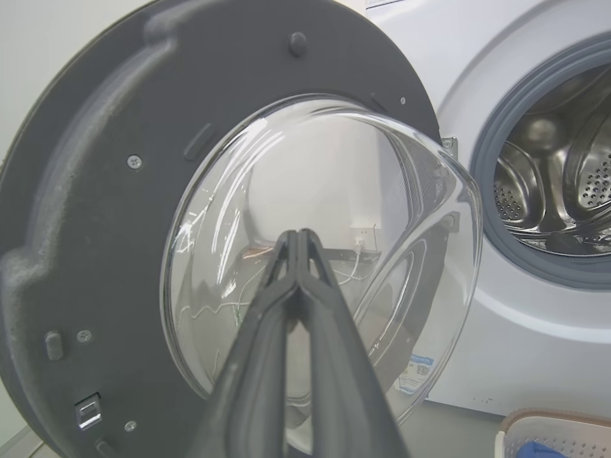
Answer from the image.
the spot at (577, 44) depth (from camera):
35.4 cm
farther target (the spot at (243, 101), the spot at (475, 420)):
the spot at (475, 420)
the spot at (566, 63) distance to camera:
36.6 cm
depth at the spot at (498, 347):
53.4 cm
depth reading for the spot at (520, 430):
46.3 cm
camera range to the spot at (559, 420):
46.1 cm
